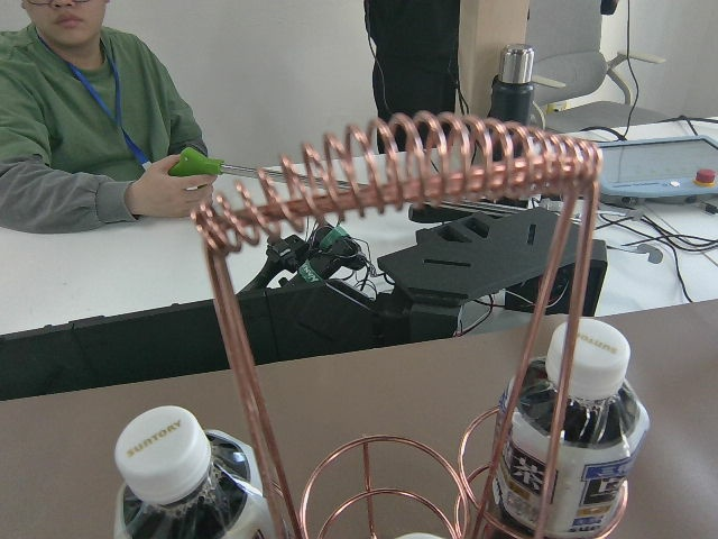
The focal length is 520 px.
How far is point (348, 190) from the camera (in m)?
0.114
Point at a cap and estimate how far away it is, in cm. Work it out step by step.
Position in the image: (163, 451)
Edge pixels: (140, 414), (186, 494)
Span in the image = sqrt((186 - 140)^2 + (494 - 414)^2) = 92 px
Physical span ≈ 3.4 cm
Distance from the camera = focal length * physical span / span in the image = 520 * 3.4 / 92 = 19.2 cm
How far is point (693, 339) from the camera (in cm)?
50.7
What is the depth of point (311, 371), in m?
0.499
